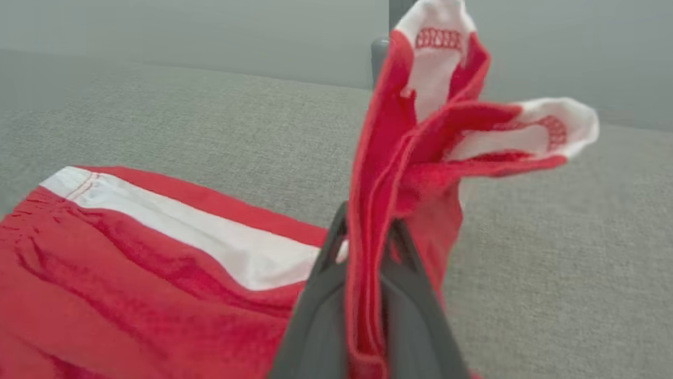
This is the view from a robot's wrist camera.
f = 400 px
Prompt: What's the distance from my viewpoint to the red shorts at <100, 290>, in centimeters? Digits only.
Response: 19

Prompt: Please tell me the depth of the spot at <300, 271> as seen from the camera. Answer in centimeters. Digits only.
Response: 20

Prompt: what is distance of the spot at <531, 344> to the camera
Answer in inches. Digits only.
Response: 7

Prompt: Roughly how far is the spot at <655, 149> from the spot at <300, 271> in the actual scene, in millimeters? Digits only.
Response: 256

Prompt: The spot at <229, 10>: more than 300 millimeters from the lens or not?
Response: Yes.

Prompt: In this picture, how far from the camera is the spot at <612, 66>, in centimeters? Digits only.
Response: 47

